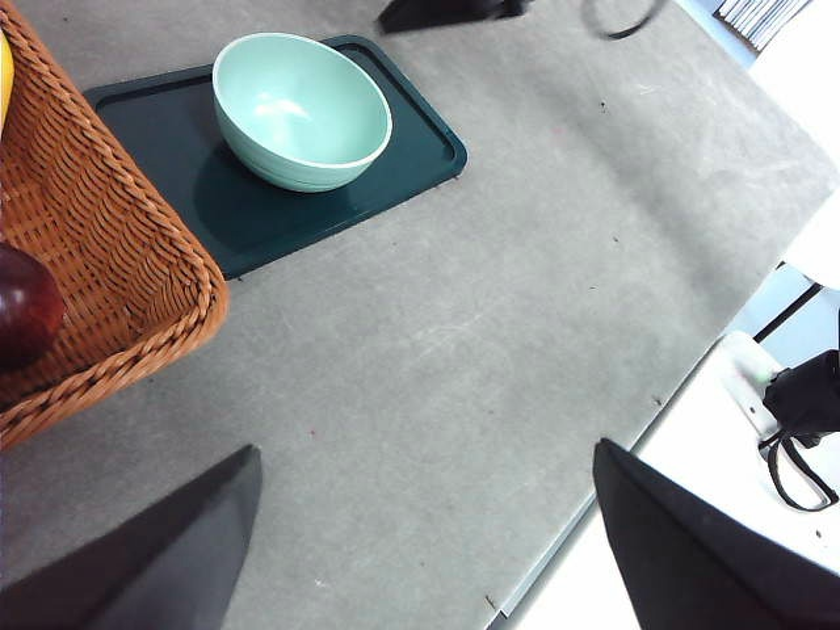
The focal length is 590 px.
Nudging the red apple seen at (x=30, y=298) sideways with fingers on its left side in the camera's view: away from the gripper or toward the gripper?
Toward the gripper

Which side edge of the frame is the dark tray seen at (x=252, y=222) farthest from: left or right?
Right

